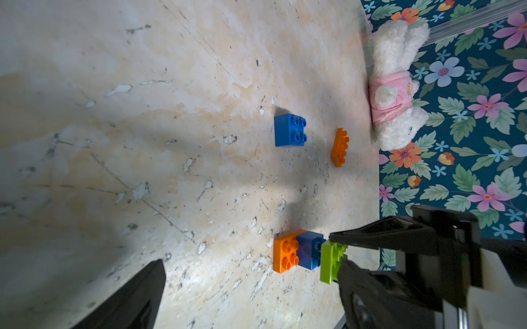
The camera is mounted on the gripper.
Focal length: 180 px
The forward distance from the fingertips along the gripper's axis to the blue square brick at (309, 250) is 76 mm.
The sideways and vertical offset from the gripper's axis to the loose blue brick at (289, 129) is 37 mm right and 32 mm up.
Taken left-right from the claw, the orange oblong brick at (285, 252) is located 33 mm right.
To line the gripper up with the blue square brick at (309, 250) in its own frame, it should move 60 mm right and 80 mm down.
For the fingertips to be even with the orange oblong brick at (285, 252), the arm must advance 73 mm.
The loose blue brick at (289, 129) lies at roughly 194 mm from the camera.
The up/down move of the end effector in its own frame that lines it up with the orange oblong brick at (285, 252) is 77 mm down.
